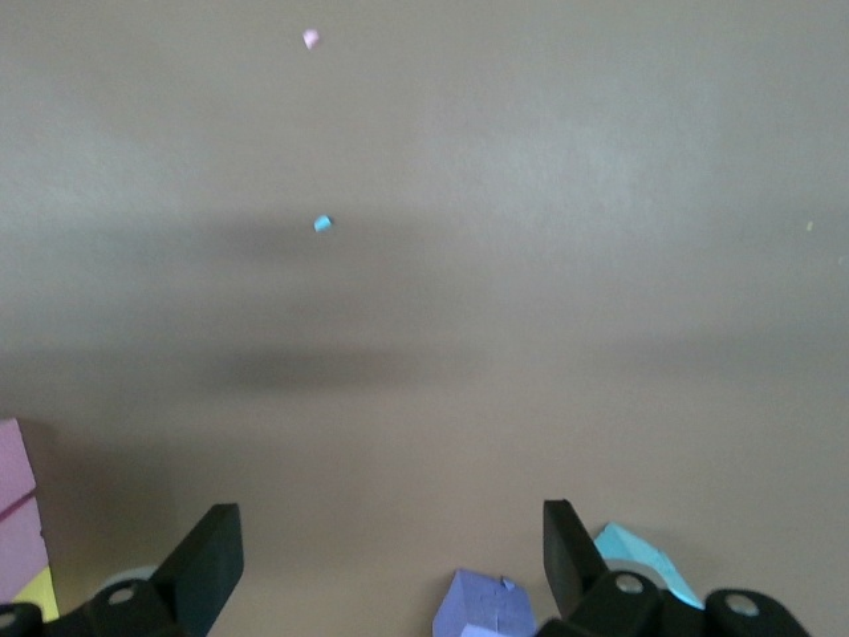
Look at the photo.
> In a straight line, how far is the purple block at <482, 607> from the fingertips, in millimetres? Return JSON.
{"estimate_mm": 283}
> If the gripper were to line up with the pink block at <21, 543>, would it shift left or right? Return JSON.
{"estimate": "left"}
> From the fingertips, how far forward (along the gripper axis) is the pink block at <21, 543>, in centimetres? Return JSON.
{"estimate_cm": 21.8}
